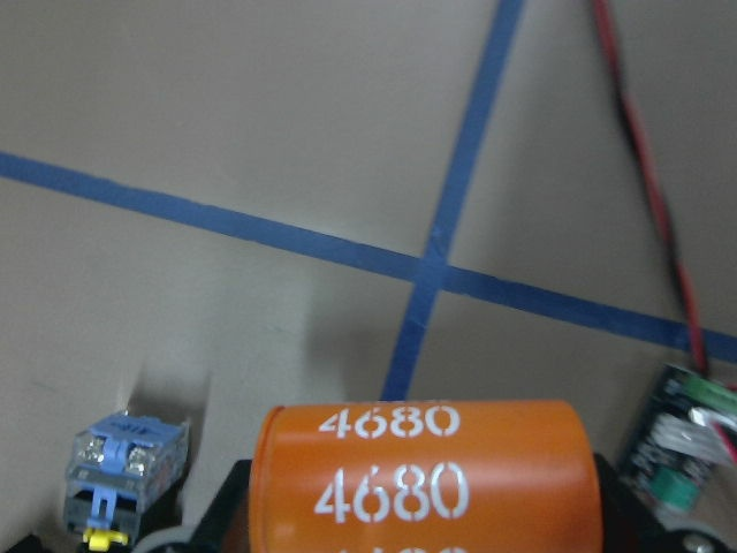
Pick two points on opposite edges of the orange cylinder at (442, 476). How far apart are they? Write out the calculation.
Actual size ≈ 7.3 cm
Edge pixels: (251, 476), (595, 476)
Apparent size = 595 - 251 = 344 px
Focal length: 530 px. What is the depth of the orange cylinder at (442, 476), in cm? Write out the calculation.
Depth = focal length · actual size / apparent size = 530 · 7.3 / 344 = 11.2 cm
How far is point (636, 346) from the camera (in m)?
0.20
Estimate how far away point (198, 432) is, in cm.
22.0
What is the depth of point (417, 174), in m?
0.21
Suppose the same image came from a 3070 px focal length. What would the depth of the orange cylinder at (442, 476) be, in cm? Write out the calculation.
Depth = focal length · actual size / apparent size = 3070 · 7.3 / 344 = 65.1 cm
